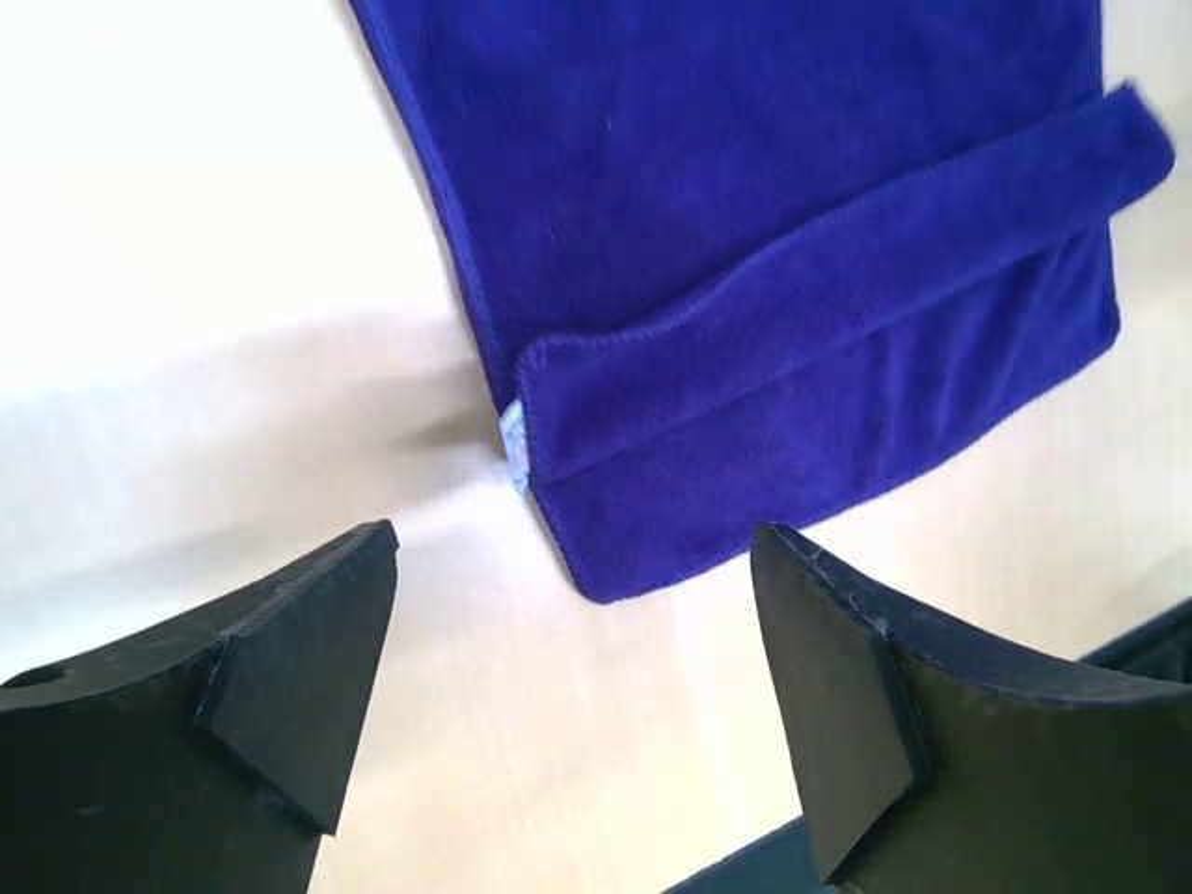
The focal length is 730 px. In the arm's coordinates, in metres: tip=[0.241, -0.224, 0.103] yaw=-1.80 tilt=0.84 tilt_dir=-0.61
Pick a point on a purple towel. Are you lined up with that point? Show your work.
Purple towel: pixel (779, 243)
Going straight down, the gripper lands at: (475, 477)
Error right in the image ≈ 0.106 m
Error up in the image ≈ 0.077 m
Image right, in the arm's axes = (cos(yaw), sin(yaw)) = (cos(-1.80), sin(-1.80)) = (-0.227, -0.974)
Image up, in the arm's axes = (-sin(yaw), cos(yaw)) = (0.974, -0.227)
Move = error right × image right + error up × image up = 0.106 × (-0.227, -0.974) + 0.077 × (0.974, -0.227) = (0.051, -0.121) m
New position = tip + move = (0.241, -0.224) + (0.051, -0.121) = (0.292, -0.345) m
Length of the move = √(0.051² + (-0.121)²) = 0.131 m
Lined up (within 0.02 m)? 0.131 ≥ 0.02, so no
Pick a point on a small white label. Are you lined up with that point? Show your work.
Small white label: pixel (511, 419)
Going straight down, the gripper lands at: (475, 477)
Error right in the image ≈ 0.008 m
Error up in the image ≈ 0.019 m
Image right, in the arm's axes = (cos(yaw), sin(yaw)) = (cos(-1.80), sin(-1.80)) = (-0.227, -0.974)
Image up, in the arm's axes = (-sin(yaw), cos(yaw)) = (0.974, -0.227)
Move = error right × image right + error up × image up = 0.008 × (-0.227, -0.974) + 0.019 × (0.974, -0.227) = (0.017, -0.012) m
New position = tip + move = (0.241, -0.224) + (0.017, -0.012) = (0.258, -0.236) m
Length of the move = √(0.017² + (-0.012)²) = 0.021 m
Lined up (within 0.02 m)? 0.021 ≥ 0.02, so no
